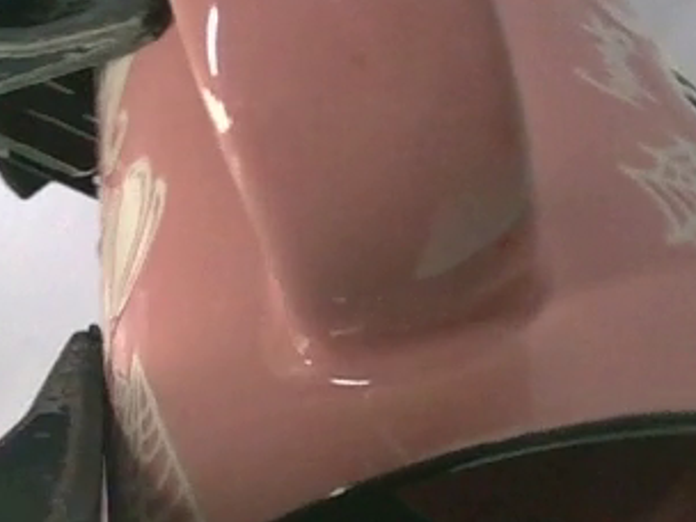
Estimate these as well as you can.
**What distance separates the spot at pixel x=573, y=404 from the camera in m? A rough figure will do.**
Estimated at 0.09 m.

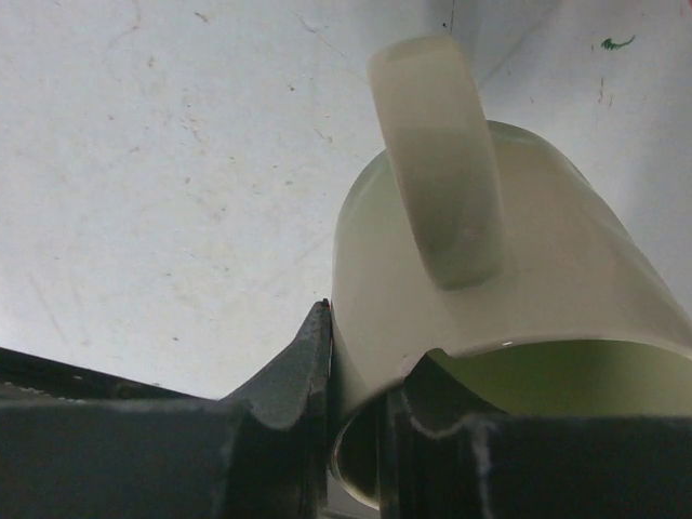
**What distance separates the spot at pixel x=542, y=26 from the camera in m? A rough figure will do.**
Estimated at 0.19 m.

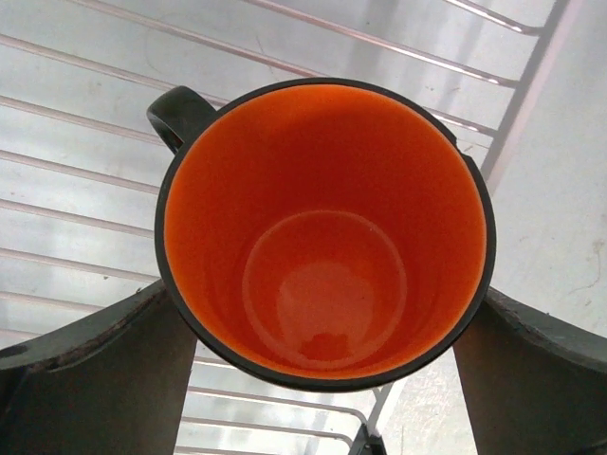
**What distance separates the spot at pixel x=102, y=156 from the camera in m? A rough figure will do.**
Estimated at 0.23 m.

